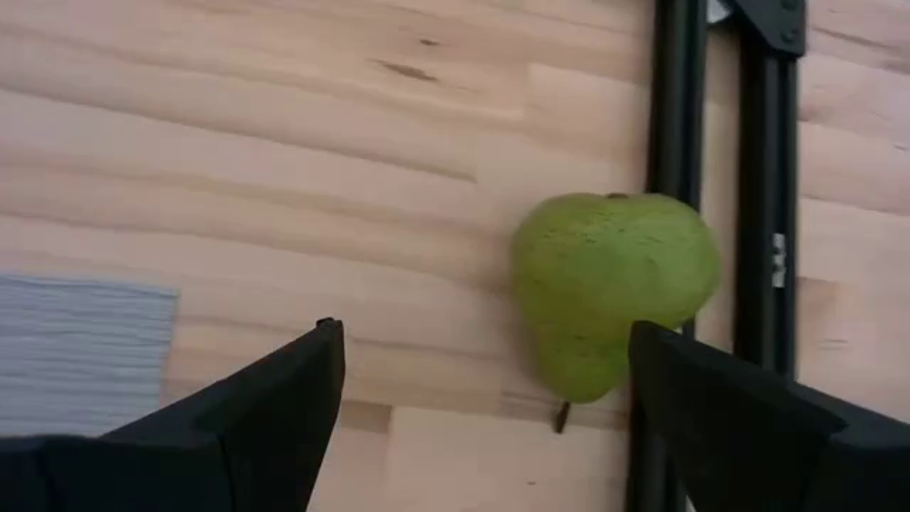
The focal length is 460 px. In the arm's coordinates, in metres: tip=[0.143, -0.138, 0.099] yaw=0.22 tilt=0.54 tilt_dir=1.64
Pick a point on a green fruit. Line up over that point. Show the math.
Green fruit: pixel (614, 253)
Spot straight below the gripper: (452, 339)
Error right in the image ≈ 0.054 m
Error up in the image ≈ 0.031 m
Image right, in the arm's axes = (cos(yaw), sin(yaw)) = (cos(0.22), sin(0.22)) = (0.976, 0.218)
Image up, in the arm's axes = (-sin(yaw), cos(yaw)) = (-0.218, 0.976)
Move = error right · image right + error up · image up = 0.054 · (0.976, 0.218) + 0.031 · (-0.218, 0.976) = (0.046, 0.042) m
New position = tip + move = (0.143, -0.138) + (0.046, 0.042) = (0.189, -0.096) m
Length of the move = √(0.046² + 0.042²) = 0.062 m
Lined up before the move (within 0.02 m)? 0.062 ≥ 0.02, so no
